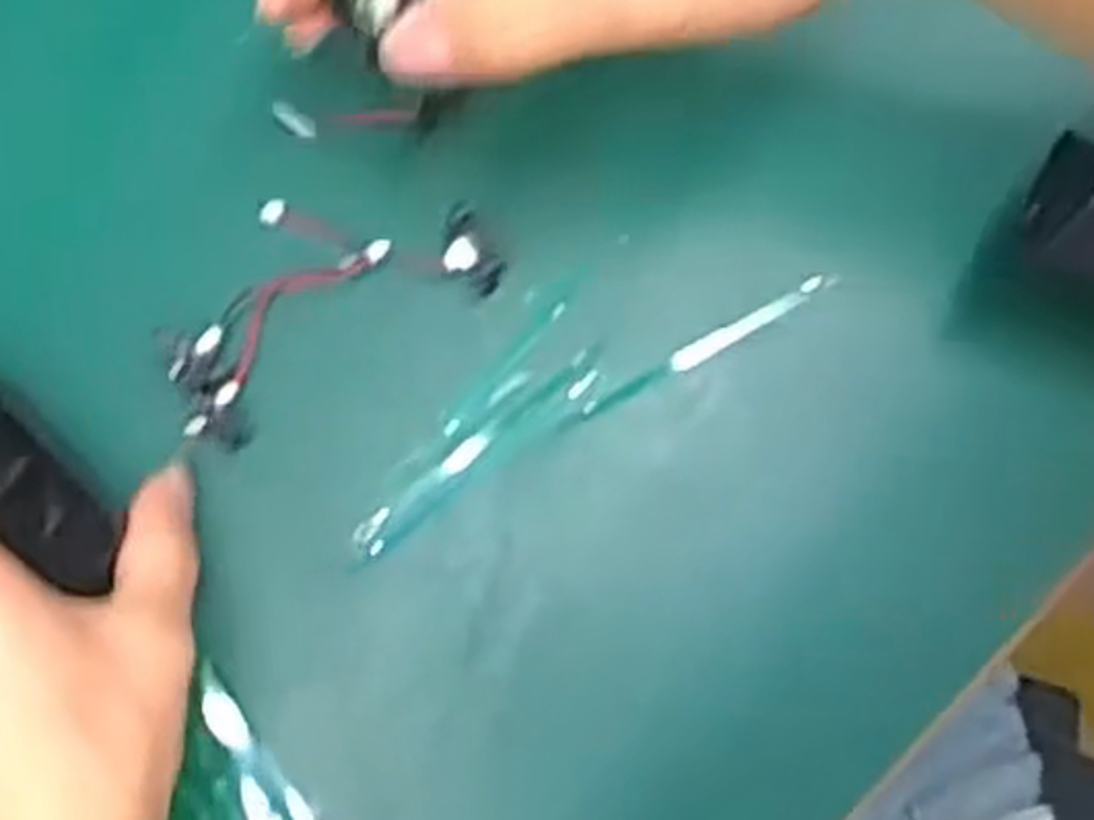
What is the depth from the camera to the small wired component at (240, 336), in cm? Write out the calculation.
Opposite edges: (381, 238), (216, 446)
Real span across the line of sight ~ 7.2 cm
Span in the image = sqrt((381 - 216)**2 + (446 - 238)**2) = 265 px
Focal length ~ 1490 px
Distance from the camera = focal length * real span / span in the image = 1490 * 7.2 / 265 = 40.5 cm
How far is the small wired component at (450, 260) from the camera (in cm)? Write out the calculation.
Opposite edges: (258, 219), (504, 260)
Real span across the line of sight ~ 6.8 cm
Span in the image = sqrt((504 - 258)**2 + (260 - 219)**2) = 249 px
Distance from the camera = focal length * real span / span in the image = 1490 * 6.8 / 249 = 40.7 cm
